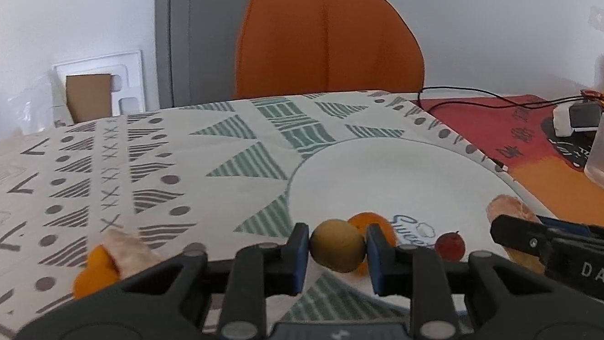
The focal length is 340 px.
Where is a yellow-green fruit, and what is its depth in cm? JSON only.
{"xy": [336, 242], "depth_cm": 13.4}
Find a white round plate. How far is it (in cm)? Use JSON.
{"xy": [427, 189], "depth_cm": 31.6}
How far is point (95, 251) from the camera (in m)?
0.18
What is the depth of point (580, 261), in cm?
11.1
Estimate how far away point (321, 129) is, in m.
0.41
